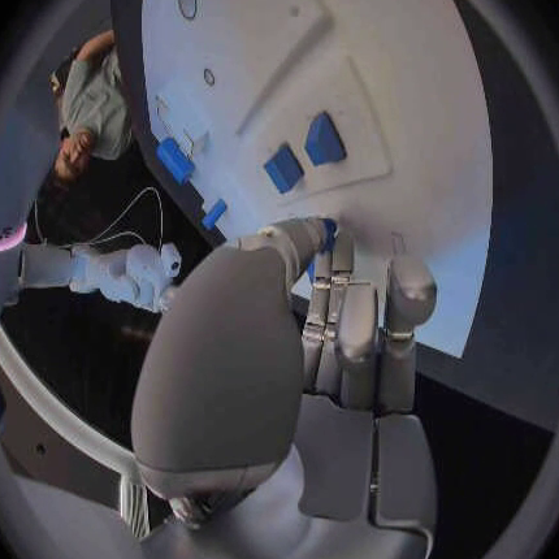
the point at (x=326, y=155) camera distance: 8 cm
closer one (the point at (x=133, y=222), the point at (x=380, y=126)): the point at (x=380, y=126)
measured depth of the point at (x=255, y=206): 21 cm
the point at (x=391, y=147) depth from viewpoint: 7 cm
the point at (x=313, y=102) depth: 8 cm
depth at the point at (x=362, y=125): 7 cm
